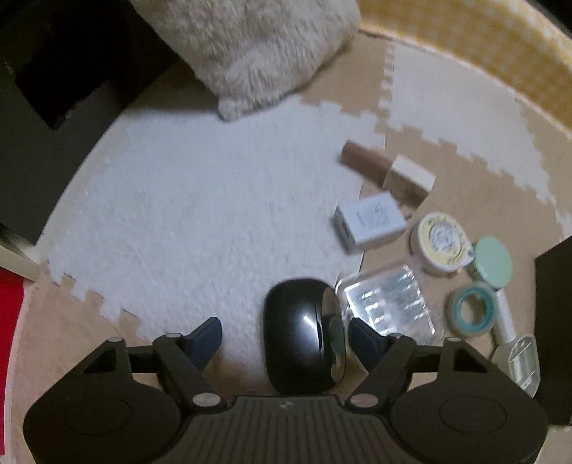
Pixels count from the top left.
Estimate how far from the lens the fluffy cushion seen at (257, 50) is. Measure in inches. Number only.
8.0
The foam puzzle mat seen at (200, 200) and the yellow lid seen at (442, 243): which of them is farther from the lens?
foam puzzle mat
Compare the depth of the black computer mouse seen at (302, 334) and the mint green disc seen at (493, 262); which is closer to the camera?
black computer mouse
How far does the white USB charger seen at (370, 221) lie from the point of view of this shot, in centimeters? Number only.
18.8
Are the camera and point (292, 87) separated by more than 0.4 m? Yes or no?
No
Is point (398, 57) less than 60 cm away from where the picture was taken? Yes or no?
Yes
